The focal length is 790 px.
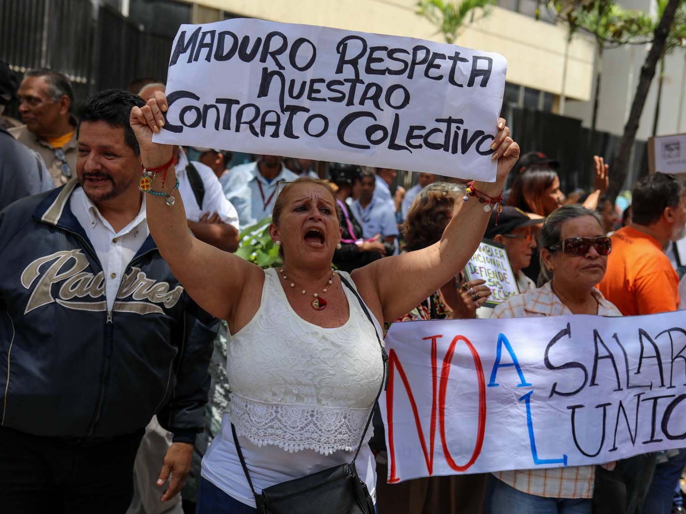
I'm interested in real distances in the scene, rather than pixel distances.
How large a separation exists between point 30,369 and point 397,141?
149 centimetres

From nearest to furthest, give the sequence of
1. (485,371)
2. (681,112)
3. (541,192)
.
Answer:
(485,371)
(541,192)
(681,112)

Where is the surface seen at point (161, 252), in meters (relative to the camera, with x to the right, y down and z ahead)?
(-0.58, -0.01, 2.52)

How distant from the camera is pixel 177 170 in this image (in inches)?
187

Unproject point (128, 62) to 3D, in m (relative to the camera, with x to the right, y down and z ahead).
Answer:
(-2.78, -2.53, 10.26)

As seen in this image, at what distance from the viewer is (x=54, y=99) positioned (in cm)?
515

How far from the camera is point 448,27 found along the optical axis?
65.5 ft

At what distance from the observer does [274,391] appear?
2.54m

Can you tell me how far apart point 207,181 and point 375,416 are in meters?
2.08

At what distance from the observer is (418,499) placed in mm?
3716

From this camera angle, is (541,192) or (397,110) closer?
(397,110)

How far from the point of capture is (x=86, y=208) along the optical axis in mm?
2916

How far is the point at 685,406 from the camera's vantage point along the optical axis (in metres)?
3.94

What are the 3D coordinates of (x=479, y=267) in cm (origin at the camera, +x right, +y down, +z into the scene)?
(74, 6, 424)

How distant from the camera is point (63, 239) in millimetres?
2819

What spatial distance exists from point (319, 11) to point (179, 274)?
1692 centimetres

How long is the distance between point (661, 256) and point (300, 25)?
2.74 metres

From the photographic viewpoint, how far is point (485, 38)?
2253 centimetres

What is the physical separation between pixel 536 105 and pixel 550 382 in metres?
22.4

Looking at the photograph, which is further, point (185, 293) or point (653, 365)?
point (653, 365)

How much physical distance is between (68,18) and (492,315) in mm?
6851

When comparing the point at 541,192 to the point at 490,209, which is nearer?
the point at 490,209

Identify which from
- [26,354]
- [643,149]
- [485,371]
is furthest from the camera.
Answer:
[643,149]
